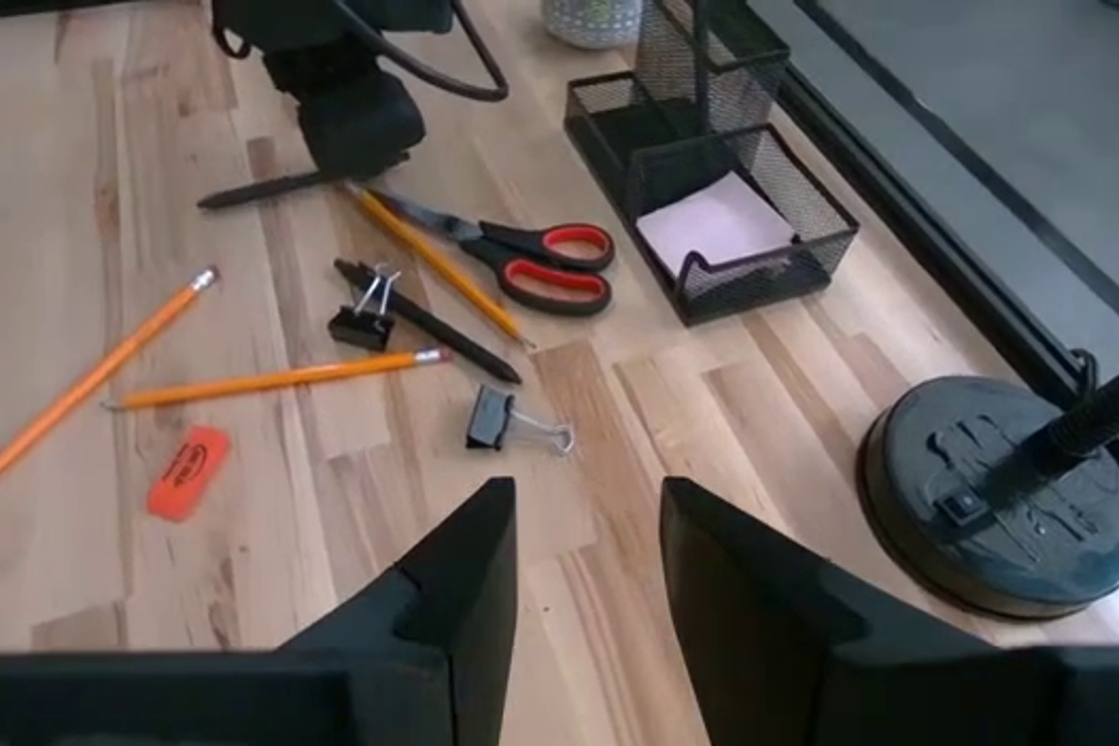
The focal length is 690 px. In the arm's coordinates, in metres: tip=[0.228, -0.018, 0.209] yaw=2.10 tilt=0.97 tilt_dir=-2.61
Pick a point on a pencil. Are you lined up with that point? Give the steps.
Pencil: at (187, 294)
Going straight down, the gripper lands at: (560, 728)
Offset right in the image: about -0.218 m
Offset up in the image: about 0.228 m
Image right, in the arm's axes = (cos(yaw), sin(yaw)) = (cos(2.10), sin(2.10)) = (-0.505, 0.863)
Image up, in the arm's axes = (-sin(yaw), cos(yaw)) = (-0.863, -0.505)
Move = offset right * image right + offset up * image up = -0.218 * (-0.505, 0.863) + 0.228 * (-0.863, -0.505) = (-0.087, -0.303) m
New position = tip + move = (0.228, -0.018) + (-0.087, -0.303) = (0.141, -0.321) m
Distance to move = sqrt((-0.087)^2 + (-0.303)^2) = 0.315 m
Lined up (within 0.02 m)? 0.315 >= 0.02, so no
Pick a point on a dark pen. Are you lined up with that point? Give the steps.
Dark pen: at (357, 273)
Going straight down, the gripper lands at: (560, 728)
Offset right in the image: about -0.119 m
Offset up in the image: about 0.248 m
Image right, in the arm's axes = (cos(yaw), sin(yaw)) = (cos(2.10), sin(2.10)) = (-0.505, 0.863)
Image up, in the arm's axes = (-sin(yaw), cos(yaw)) = (-0.863, -0.505)
Move = offset right * image right + offset up * image up = -0.119 * (-0.505, 0.863) + 0.248 * (-0.863, -0.505) = (-0.154, -0.228) m
New position = tip + move = (0.228, -0.018) + (-0.154, -0.228) = (0.074, -0.246) m
Distance to move = sqrt((-0.154)^2 + (-0.228)^2) = 0.275 m
Lined up (within 0.02 m)? 0.275 >= 0.02, so no
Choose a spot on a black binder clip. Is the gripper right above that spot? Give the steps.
Black binder clip: at (362, 328)
Going straight down, the gripper lands at: (560, 728)
Offset right in the image: about -0.110 m
Offset up in the image: about 0.204 m
Image right, in the arm's axes = (cos(yaw), sin(yaw)) = (cos(2.10), sin(2.10)) = (-0.505, 0.863)
Image up, in the arm's axes = (-sin(yaw), cos(yaw)) = (-0.863, -0.505)
Move = offset right * image right + offset up * image up = -0.110 * (-0.505, 0.863) + 0.204 * (-0.863, -0.505) = (-0.121, -0.198) m
New position = tip + move = (0.228, -0.018) + (-0.121, -0.198) = (0.107, -0.216) m
Distance to move = sqrt((-0.121)^2 + (-0.198)^2) = 0.232 m
Lined up (within 0.02 m)? 0.232 >= 0.02, so no
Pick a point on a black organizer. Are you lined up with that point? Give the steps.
Black organizer: at (663, 120)
Going straight down, the gripper lands at: (560, 728)
Offset right in the image: about 0.078 m
Offset up in the image: about 0.382 m
Image right, in the arm's axes = (cos(yaw), sin(yaw)) = (cos(2.10), sin(2.10)) = (-0.505, 0.863)
Image up, in the arm's axes = (-sin(yaw), cos(yaw)) = (-0.863, -0.505)
Move = offset right * image right + offset up * image up = 0.078 * (-0.505, 0.863) + 0.382 * (-0.863, -0.505) = (-0.369, -0.126) m
New position = tip + move = (0.228, -0.018) + (-0.369, -0.126) = (-0.141, -0.144) m
Distance to move = sqrt((-0.369)^2 + (-0.126)^2) = 0.390 m
Lined up (within 0.02 m)? 0.390 >= 0.02, so no
